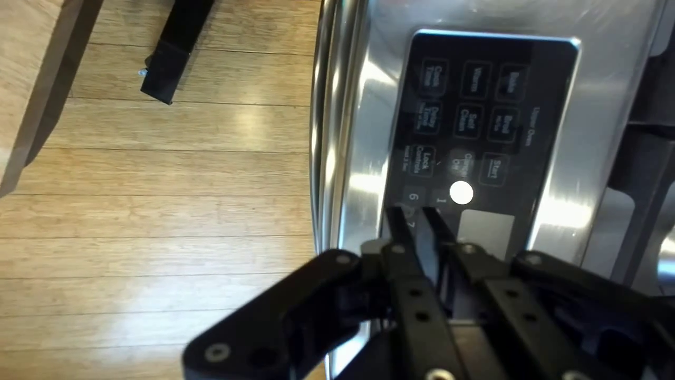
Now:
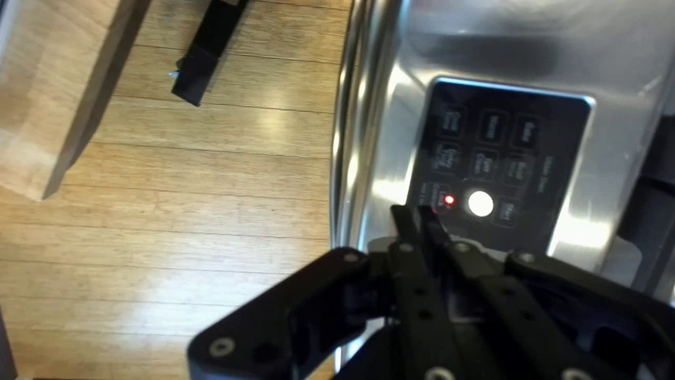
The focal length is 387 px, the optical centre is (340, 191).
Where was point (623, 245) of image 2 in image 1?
[613, 196]
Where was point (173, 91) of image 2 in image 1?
[142, 90]
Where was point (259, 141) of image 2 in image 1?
[236, 138]
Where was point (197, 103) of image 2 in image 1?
[169, 102]
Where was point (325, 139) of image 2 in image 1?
[303, 132]
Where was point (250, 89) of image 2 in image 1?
[223, 85]
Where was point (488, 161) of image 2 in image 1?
[472, 117]
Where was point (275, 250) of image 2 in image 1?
[258, 250]
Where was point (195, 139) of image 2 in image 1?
[168, 139]
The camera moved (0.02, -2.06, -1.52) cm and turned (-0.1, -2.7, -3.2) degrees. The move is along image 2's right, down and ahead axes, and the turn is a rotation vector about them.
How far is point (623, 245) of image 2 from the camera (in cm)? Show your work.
Same point in image 1: (613, 196)
Lens distortion: small
With the camera's turn undone = (613, 196) rotated by (0.1, 2.7, 3.2) degrees = (641, 212)
Shift in y = 212 - 245 = -33 px
Pixels from centre = 212 - 191 = 21 px
Depth = (focal length × move down - pixels from centre × move ahead) / shift = (387 × (-2.06) - 21 × (-1.52)) / (-33) = (-797.22 - (-31.92)) / (-33) = -765.3 / (-33) = 23.2 cm
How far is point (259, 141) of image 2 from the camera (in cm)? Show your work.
Same point in image 1: (236, 138)
Lens distortion: small
With the camera's turn undone = (236, 138) rotated by (0.1, 2.7, 3.2) degrees = (258, 133)
Shift in y = 133 - 141 = -8 px, too small to triangulate
Depth by eye ≈ 112.6 cm
